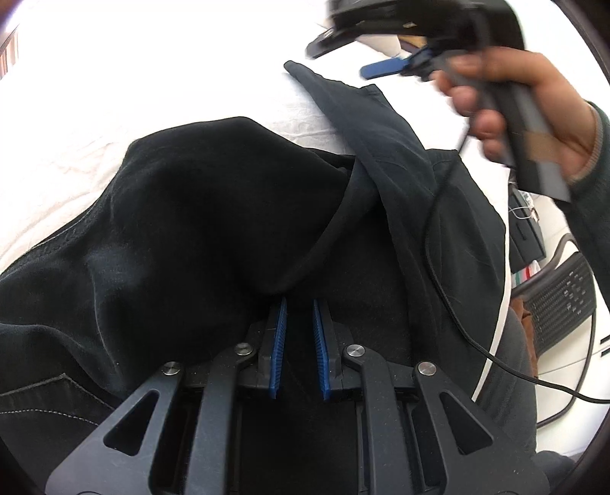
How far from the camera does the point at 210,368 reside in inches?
2.74

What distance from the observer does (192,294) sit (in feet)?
0.34

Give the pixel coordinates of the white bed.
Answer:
(114, 75)

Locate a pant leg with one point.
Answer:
(366, 114)

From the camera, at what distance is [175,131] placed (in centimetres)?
11.1

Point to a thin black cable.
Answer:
(427, 251)

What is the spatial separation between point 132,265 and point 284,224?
86 millimetres

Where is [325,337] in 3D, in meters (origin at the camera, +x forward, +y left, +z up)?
(0.092, -0.011, -0.037)

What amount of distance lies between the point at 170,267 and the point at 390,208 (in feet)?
0.46

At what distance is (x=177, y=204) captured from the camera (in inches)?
4.13

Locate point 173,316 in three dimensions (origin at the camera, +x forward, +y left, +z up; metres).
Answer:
(0.096, 0.058, -0.032)

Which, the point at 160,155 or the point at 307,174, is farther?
the point at 307,174

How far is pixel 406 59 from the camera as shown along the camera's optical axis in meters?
0.16

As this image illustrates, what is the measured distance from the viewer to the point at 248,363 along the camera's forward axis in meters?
0.08

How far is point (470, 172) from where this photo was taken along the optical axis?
38.8cm

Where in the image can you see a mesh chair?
[560, 297]

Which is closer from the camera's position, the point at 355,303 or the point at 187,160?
the point at 187,160

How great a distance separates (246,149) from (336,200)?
0.07m

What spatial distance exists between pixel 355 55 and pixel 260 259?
27.44 inches

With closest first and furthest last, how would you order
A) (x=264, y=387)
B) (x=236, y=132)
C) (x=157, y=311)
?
(x=264, y=387) → (x=157, y=311) → (x=236, y=132)

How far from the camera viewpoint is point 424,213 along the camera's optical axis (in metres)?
0.17
